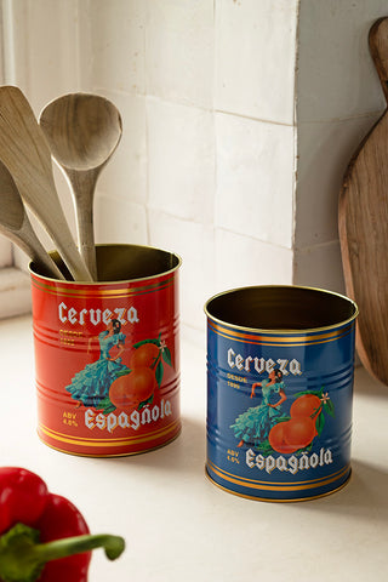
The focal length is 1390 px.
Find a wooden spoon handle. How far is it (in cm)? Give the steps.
Position in the image: (85, 214)
Endpoints: (80, 171), (95, 280)
Span in the image = √((95 - 80)² + (280 - 171)²) = 110 px
Real span ≈ 10.1 cm
Distance from the camera = focal length · real span / span in the image = 1390 · 10.1 / 110 = 127.6 cm
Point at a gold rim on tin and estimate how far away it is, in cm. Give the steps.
Position in the image: (280, 309)
Endpoints: (205, 308), (357, 311)
Span in the image = √((357 - 205)² + (311 - 308)²) = 152 px
Real span ≈ 13.5 cm
Distance from the camera = focal length · real span / span in the image = 1390 · 13.5 / 152 = 123.5 cm
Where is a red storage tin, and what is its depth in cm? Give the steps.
Position in the image: (108, 354)
Endpoints: (96, 456), (123, 245)
Span in the image = √((123 - 96)² + (456 - 245)²) = 213 px
Real span ≈ 18.8 cm
Distance from the camera = focal length · real span / span in the image = 1390 · 18.8 / 213 = 122.7 cm
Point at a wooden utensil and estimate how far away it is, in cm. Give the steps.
Position in the image: (83, 154)
Endpoints: (78, 93), (95, 278)
Span in the image = √((95 - 78)² + (278 - 93)²) = 186 px
Real span ≈ 17.1 cm
Distance from the camera = focal length · real span / span in the image = 1390 · 17.1 / 186 = 127.8 cm
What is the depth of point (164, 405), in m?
1.261
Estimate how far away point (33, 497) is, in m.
0.950
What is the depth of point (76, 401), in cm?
123.2
